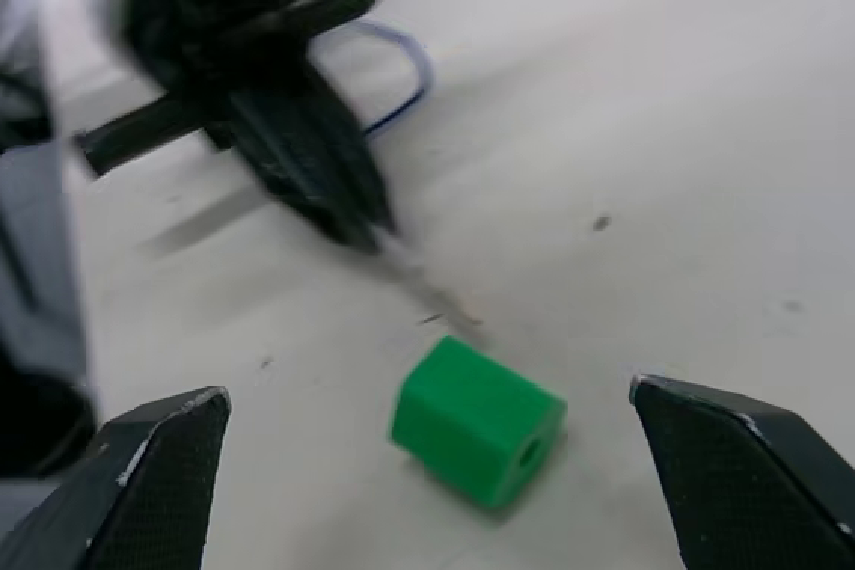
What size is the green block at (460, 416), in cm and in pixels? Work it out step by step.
Actual span ≈ 3.6 cm
Endpoints: (404, 384), (542, 464)
Span in pixels = √((542 − 404)² + (464 − 384)²) = 160 px
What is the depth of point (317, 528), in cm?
13.6
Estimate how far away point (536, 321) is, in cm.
15.9
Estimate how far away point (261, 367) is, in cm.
17.1
